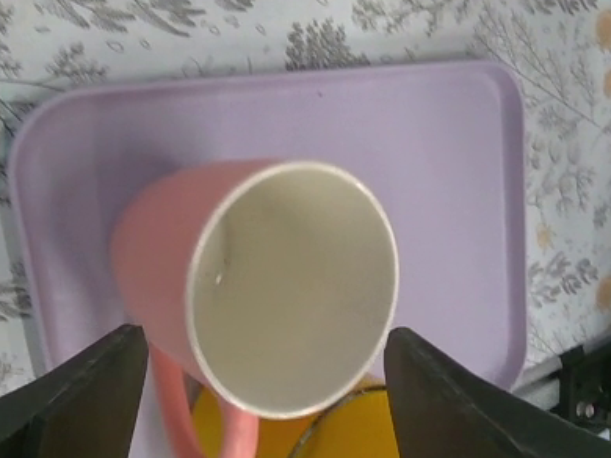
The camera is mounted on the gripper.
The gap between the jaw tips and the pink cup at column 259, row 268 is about 4.5 inches.
